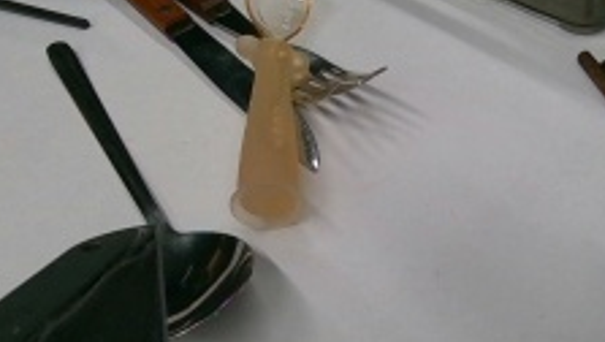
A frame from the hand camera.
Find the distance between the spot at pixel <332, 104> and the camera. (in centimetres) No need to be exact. 21 centimetres.
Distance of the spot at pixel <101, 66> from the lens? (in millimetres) 259 millimetres.
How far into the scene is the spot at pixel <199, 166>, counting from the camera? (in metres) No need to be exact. 0.20 metres.
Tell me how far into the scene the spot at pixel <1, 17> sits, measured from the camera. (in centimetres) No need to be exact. 31 centimetres.
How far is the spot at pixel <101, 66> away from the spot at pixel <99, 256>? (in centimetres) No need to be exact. 20 centimetres.
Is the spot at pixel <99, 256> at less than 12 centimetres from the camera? Yes.
